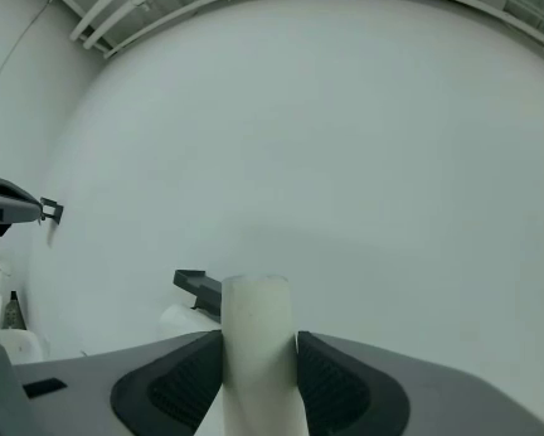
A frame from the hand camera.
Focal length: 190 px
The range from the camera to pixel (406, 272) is 11 in.
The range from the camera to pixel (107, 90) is 35 in.
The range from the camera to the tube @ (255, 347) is 4 in.
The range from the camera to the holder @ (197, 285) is 10 in.
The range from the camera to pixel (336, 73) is 17 in.
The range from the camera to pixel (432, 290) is 10 in.
